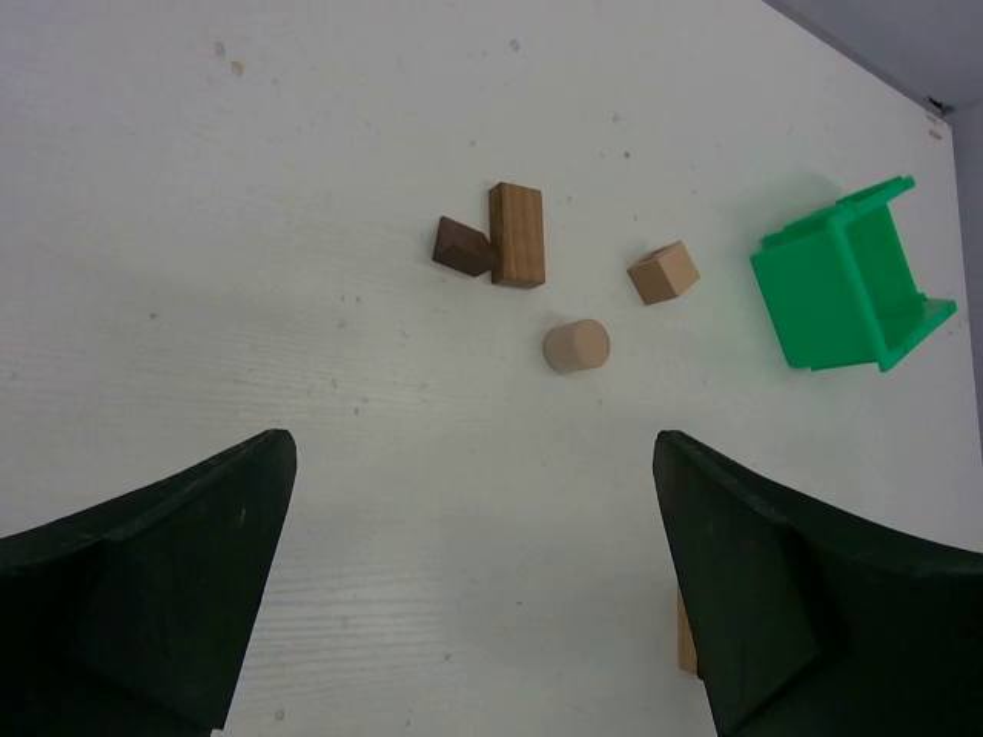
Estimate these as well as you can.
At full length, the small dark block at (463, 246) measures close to 1.5 inches.
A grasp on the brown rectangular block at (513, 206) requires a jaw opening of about 1.3 inches.
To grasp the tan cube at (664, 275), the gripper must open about 1.6 inches.
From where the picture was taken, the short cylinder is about 13.7 inches away.
